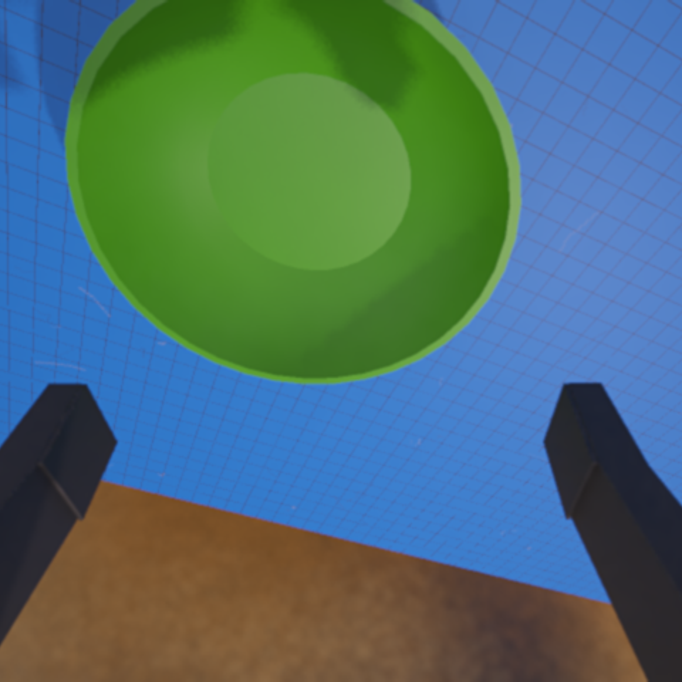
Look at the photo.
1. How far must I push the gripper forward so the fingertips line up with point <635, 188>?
9.5 centimeters
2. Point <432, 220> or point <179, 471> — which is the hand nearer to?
point <432, 220>
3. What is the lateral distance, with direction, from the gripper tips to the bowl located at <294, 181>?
left 1.7 centimeters
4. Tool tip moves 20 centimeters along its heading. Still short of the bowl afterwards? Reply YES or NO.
NO
